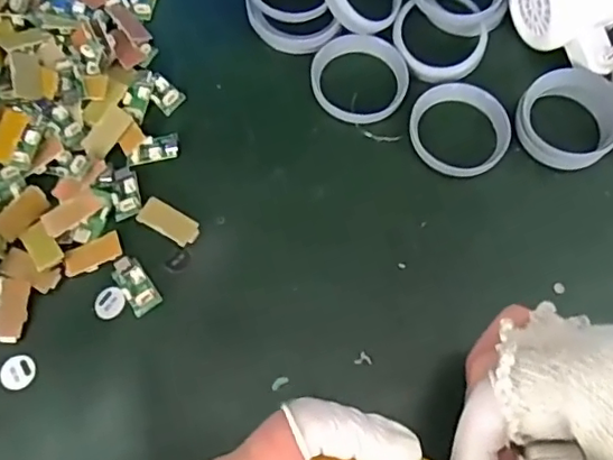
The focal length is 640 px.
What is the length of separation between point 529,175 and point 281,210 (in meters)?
0.15

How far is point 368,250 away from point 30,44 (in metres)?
0.24

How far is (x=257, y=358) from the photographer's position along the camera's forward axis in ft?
1.08

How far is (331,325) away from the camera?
0.34 m

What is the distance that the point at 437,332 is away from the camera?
0.34 metres

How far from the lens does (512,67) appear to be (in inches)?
16.06

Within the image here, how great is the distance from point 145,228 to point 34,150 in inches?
3.20

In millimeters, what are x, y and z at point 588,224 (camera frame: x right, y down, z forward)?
(164, -3, 364)

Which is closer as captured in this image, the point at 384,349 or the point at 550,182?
the point at 384,349

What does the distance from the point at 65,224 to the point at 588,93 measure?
12.31 inches

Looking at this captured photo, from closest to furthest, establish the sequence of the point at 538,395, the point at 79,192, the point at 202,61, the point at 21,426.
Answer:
the point at 538,395
the point at 21,426
the point at 79,192
the point at 202,61

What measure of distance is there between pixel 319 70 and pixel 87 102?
0.457ft

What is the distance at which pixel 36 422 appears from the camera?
315 millimetres

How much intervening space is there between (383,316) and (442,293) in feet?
0.12

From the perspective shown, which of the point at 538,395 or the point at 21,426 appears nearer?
the point at 538,395

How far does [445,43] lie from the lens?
39.7cm

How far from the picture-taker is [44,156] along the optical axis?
36.6cm

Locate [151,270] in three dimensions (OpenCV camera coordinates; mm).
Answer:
(-81, 21, 337)

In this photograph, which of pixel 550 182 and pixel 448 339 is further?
pixel 550 182

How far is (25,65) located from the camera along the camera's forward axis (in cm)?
38.3

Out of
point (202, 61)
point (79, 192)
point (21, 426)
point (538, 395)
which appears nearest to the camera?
point (538, 395)

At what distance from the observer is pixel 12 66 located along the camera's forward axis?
1.247 feet

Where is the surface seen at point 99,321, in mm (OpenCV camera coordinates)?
(-106, 47, 333)
